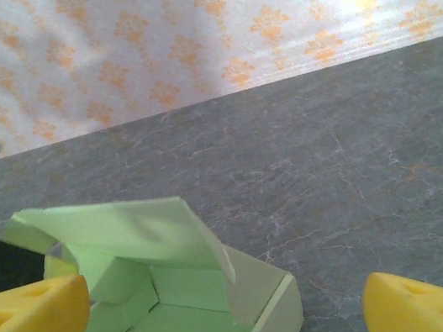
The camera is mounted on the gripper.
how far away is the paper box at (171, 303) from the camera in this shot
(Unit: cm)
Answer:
about 28.9 centimetres
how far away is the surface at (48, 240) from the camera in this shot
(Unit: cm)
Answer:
about 23.0 centimetres
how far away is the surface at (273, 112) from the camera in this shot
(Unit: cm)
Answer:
about 49.8 centimetres
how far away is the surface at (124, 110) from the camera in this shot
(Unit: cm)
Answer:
about 63.6 centimetres
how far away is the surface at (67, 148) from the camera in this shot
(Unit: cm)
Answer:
about 65.9 centimetres
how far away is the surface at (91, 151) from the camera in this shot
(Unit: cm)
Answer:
about 61.7 centimetres
